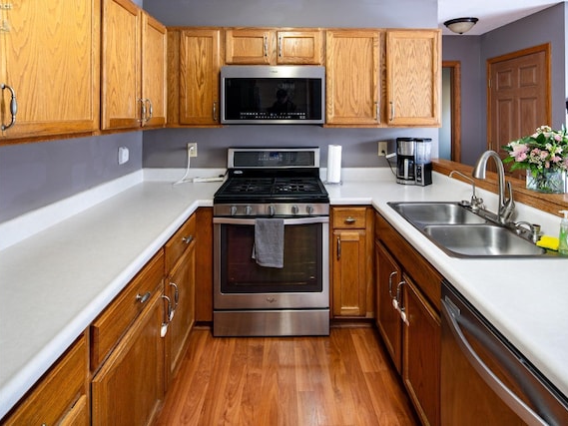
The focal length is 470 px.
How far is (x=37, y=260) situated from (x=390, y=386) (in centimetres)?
167

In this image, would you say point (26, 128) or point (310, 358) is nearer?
point (26, 128)

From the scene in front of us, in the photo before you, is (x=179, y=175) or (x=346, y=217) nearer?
(x=346, y=217)

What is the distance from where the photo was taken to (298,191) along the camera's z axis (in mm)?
2895

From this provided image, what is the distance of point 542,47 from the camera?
434 cm

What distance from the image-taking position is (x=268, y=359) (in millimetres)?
2590

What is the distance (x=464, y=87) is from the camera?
17.9ft

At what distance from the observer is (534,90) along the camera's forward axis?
4.53m

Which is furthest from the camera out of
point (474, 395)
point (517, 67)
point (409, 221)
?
point (517, 67)

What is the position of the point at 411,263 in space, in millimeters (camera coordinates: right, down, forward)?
(529, 211, 1925)

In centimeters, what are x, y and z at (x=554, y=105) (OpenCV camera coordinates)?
(249, -99, 425)

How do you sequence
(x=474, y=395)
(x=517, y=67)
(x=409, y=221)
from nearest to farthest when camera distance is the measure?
(x=474, y=395)
(x=409, y=221)
(x=517, y=67)

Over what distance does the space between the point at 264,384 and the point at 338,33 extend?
2.23 metres

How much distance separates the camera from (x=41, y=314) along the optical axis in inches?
43.6

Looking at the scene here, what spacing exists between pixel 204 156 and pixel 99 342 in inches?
93.9

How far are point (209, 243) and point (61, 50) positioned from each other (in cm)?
150

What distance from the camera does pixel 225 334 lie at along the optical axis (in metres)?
2.86

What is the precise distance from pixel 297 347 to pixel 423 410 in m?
1.03

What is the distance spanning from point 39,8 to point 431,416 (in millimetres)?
1845

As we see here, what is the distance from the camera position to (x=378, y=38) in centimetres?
310

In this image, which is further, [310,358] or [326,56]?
[326,56]

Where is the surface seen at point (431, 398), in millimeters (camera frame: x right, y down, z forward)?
(540, 678, 1698)

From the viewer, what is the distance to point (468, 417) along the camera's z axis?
1.30 meters
